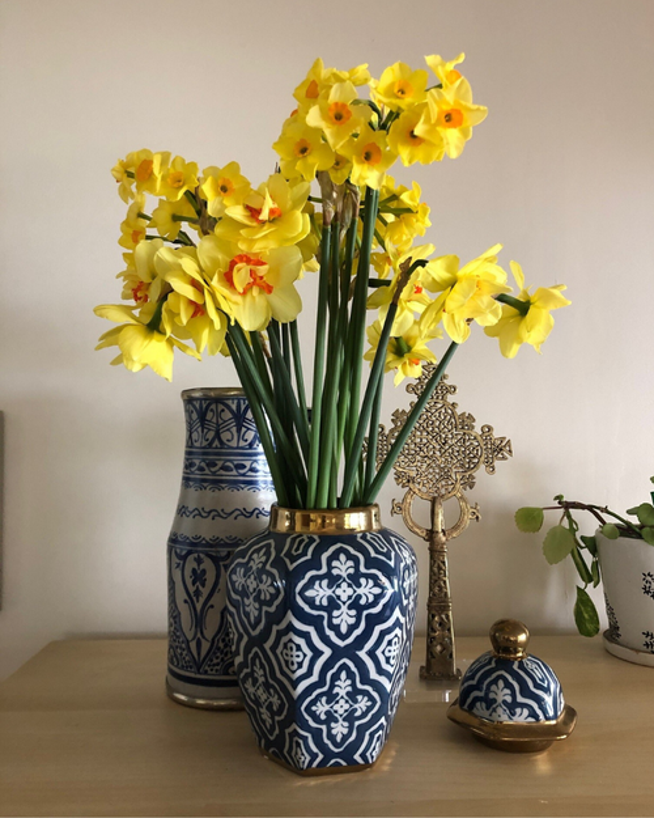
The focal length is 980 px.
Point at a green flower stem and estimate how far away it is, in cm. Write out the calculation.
Position in the image: (331, 380)
Endpoints: (323, 505), (336, 223)
Span in pixels = sqrt((336 - 323)^2 + (505 - 223)^2) = 282 px
Real span: about 21.0 cm
Depth = focal length * real span / span in pixels = 980 * 21.0 / 282 = 73.0 cm
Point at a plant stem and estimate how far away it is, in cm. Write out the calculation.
Position in the image: (319, 369)
Endpoints: (311, 505), (330, 223)
Span in pixels = sqrt((330 - 311)^2 + (505 - 223)^2) = 283 px
Real span: about 20.9 cm
Depth = focal length * real span / span in pixels = 980 * 20.9 / 283 = 72.4 cm
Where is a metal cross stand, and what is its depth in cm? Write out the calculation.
Position in the image: (437, 483)
Endpoints: (432, 365), (440, 679)
Span in pixels = sqrt((440 - 432)^2 + (679 - 365)^2) = 314 px
Real span: about 30.2 cm
Depth = focal length * real span / span in pixels = 980 * 30.2 / 314 = 94.3 cm
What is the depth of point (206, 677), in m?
0.851
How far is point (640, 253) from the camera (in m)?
1.132
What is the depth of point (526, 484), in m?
1.112
